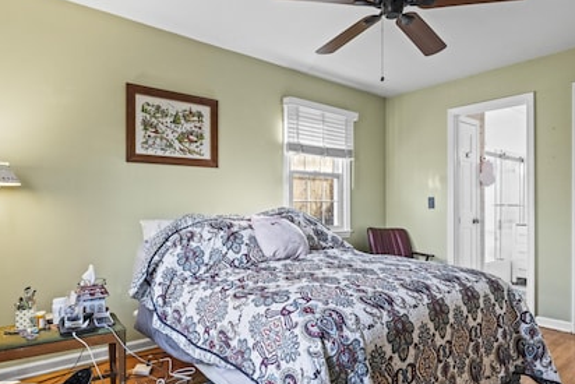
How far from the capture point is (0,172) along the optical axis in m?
2.38

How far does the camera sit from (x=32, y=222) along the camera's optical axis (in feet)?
9.10

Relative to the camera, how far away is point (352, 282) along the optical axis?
1.99m

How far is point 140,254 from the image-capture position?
2.89 m

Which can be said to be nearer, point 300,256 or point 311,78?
point 300,256

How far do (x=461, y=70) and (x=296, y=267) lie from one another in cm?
290

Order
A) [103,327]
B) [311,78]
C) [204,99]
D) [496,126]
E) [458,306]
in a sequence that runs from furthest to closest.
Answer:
1. [496,126]
2. [311,78]
3. [204,99]
4. [103,327]
5. [458,306]

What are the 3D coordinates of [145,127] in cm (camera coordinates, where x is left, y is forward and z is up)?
(108, 328, 48)

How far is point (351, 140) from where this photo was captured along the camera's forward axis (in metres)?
4.69

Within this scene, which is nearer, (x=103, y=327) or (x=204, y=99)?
(x=103, y=327)

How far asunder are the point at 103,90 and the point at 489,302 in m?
2.92

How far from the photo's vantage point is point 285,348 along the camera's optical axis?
5.00 feet

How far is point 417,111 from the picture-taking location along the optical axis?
4.80 metres

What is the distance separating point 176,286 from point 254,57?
2355mm

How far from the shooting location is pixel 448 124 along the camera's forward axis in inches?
176

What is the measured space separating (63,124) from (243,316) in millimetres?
2006

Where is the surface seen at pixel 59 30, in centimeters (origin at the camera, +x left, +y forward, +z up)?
(152, 295, 108)

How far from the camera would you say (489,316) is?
2.13m

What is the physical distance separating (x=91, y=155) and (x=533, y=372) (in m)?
3.21

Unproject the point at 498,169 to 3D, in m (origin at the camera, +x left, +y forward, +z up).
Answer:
(-2.98, 5.67, 0.31)

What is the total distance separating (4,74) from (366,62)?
2833mm

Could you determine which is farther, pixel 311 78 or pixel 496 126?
pixel 496 126

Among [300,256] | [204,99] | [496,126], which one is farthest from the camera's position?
[496,126]
